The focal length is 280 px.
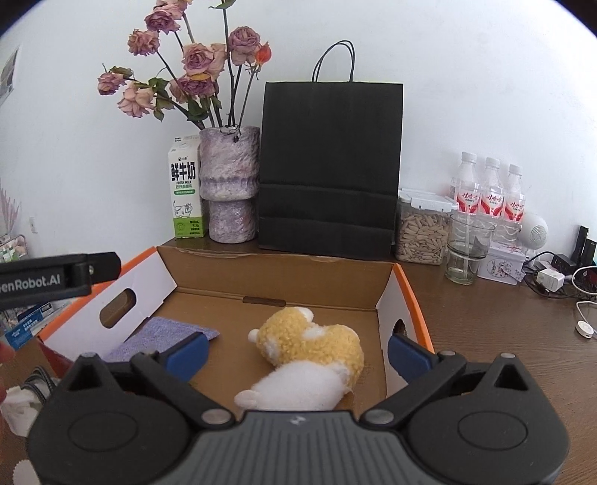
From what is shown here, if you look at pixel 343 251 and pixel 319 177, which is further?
pixel 343 251

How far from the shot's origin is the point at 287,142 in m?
0.463

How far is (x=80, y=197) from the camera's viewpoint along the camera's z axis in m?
0.772

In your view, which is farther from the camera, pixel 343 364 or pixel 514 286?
pixel 514 286

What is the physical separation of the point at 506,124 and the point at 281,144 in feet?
1.619

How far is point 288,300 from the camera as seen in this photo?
0.367 meters

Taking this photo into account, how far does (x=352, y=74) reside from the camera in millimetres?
463

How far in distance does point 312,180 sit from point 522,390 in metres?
0.467

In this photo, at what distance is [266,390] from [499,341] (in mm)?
303

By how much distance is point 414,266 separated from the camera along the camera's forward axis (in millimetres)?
485

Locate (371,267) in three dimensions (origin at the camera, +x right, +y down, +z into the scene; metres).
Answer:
(0.086, -0.003, 0.328)

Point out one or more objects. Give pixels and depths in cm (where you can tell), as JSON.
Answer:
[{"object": "folded purple-blue cloth", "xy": [164, 334], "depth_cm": 28.1}, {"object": "glass", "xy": [466, 248]}, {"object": "seed jar", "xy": [422, 228], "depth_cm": 46.5}, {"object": "open cardboard box", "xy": [276, 271], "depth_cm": 35.0}]

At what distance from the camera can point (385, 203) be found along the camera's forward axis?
455 millimetres

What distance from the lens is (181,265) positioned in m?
0.366

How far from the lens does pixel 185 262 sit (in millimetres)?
363

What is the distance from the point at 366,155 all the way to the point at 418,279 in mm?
229

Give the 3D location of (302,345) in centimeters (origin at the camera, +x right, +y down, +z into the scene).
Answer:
(0.2, 6.1, 21.8)

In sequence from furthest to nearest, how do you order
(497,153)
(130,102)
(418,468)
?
(497,153)
(130,102)
(418,468)
